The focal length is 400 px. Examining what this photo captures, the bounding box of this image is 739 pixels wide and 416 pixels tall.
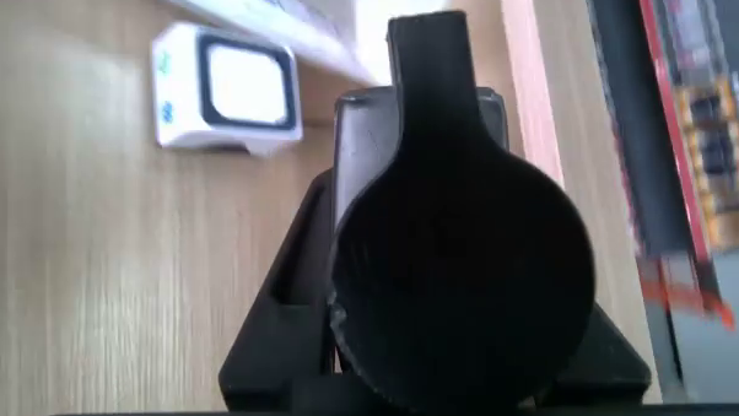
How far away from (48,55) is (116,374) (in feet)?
0.815

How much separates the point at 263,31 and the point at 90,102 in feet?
0.509

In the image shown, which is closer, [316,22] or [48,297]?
[48,297]

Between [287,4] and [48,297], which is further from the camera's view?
[287,4]

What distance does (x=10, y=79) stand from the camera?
28.0cm

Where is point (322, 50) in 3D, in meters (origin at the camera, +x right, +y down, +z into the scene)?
(-0.048, -0.159, 0.401)

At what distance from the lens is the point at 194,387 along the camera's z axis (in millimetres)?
339

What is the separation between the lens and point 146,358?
0.315 m

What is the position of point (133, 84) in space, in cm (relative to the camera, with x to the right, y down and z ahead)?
(-20.6, -10.8, 34.1)

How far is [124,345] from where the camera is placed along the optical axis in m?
0.305

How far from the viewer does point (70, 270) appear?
28.7cm

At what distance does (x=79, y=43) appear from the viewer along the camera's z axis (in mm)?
316

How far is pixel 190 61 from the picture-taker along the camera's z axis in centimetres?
32.0

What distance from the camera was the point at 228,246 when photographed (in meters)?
0.385

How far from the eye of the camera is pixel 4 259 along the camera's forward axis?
0.859 feet

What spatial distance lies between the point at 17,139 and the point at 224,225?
0.546 ft

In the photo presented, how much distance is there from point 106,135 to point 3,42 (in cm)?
8.7

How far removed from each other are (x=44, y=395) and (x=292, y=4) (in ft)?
1.214

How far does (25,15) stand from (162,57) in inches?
3.74

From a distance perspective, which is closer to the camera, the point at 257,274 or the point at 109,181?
the point at 109,181

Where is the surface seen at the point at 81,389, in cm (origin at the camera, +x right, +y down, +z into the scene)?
(-20.4, 12.9, 28.1)
